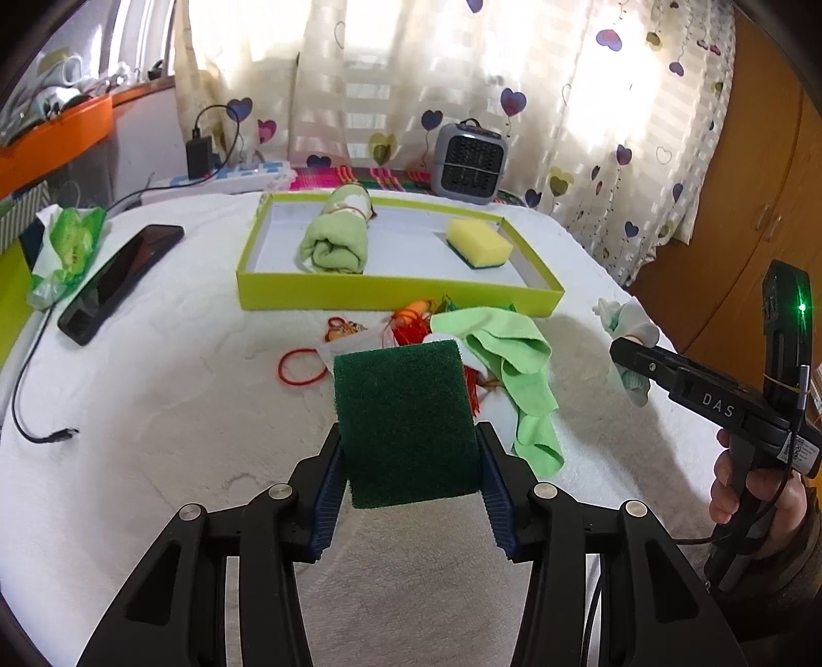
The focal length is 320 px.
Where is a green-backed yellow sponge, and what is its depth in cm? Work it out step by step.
Position in the image: (407, 422)
Edges: (395, 347), (419, 501)
Apparent size = √((419 - 395)² + (501 - 347)²) = 156 px
Real size ≈ 5.4 cm
Depth = focal length · real size / apparent size = 320 · 5.4 / 156 = 11.1 cm
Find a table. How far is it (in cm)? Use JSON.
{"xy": [153, 411], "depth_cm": 14.8}
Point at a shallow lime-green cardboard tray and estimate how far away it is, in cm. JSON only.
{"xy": [400, 293], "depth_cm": 23.3}
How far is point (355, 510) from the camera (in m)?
0.145
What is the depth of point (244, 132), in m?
0.383
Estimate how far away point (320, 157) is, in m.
0.487
